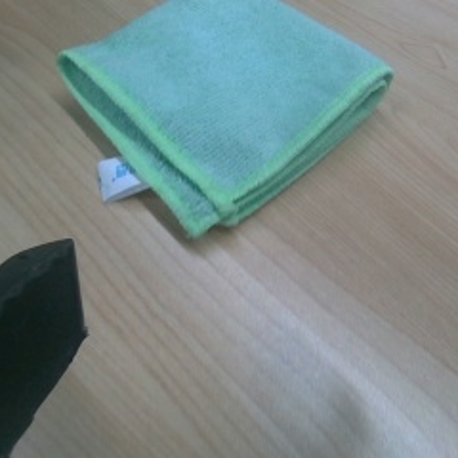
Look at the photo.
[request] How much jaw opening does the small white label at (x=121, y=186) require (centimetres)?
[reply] approximately 1.8 cm
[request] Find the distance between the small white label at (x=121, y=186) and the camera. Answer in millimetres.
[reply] approximately 186 mm
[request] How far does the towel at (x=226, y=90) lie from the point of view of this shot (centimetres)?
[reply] approximately 19.5 cm
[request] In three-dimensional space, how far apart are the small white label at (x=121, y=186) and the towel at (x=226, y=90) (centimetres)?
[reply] approximately 6.6 cm
